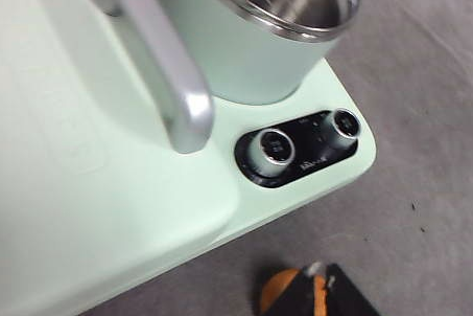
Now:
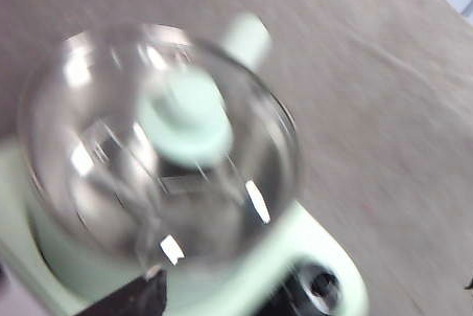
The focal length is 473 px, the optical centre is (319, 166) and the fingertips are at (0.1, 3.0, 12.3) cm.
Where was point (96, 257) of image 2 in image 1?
out of view
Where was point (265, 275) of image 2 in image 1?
[299, 110]
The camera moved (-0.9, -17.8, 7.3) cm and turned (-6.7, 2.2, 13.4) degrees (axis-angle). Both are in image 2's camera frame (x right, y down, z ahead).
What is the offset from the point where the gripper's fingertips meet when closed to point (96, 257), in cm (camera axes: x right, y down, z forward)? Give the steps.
Match in image 1: out of view, so can't triangulate
Depth ≈ 23.0 cm
Right of the camera = (x - centre x) × depth / focal length = (96 - 319) × 23.0 / 473 = -10.8 cm
Down from the camera = (y - centre y) × depth / focal length = (257 - 166) × 23.0 / 473 = 4.4 cm
From the fingertips = (right, down, depth) - fingertips = (-10.8, 4.4, 23.0) - (0.1, 3.0, 12.3) = (-10.9, 1.4, 10.7) cm
Would the fingertips close on that exact spot? no
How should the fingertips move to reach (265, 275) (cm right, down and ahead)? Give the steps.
Match in image 1: (299, 110)
Lens distortion: small
Corrected for the turn = (299, 110) rotated by (6.7, -2.2, -13.4) degrees = (261, 62)
Disparity in y = 62 - 275 = -213 px
Pixels from centre = 62 - 166 = -104 px
Depth = (focal length × move down - pixels from centre × move ahead) / disparity = (473 × (-17.8) - (-104) × 7.3) / (-213) = (-8419.4 - (-759.2)) / (-213) = -7660.2 / (-213) = 36.0 cm
Right of the camera = (x - centre x) × depth / focal length = (265 - 319) × 36.0 / 473 = -4.1 cm
Down from the camera = (y - centre y) × depth / focal length = (275 - 166) × 36.0 / 473 = 8.3 cm
From the fingertips = (right, down, depth) - fingertips = (-4.1, 8.3, 36.0) - (0.1, 3.0, 12.3) = (-4.2, 5.3, 23.7) cm
Would the fingertips close on that exact spot? no
